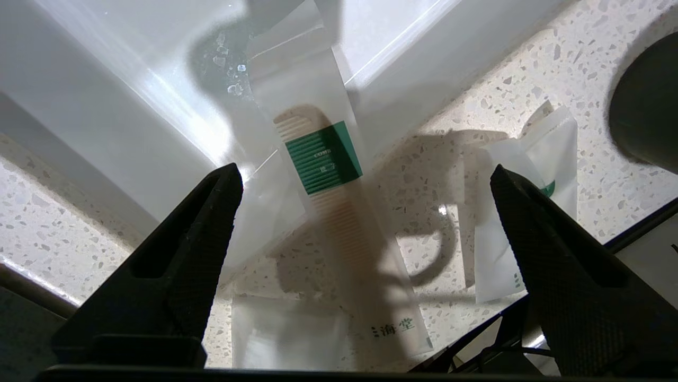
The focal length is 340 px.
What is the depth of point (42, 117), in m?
0.178
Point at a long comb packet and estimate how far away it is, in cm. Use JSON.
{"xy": [328, 180], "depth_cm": 16.6}
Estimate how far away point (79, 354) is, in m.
0.061
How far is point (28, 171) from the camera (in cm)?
15.8
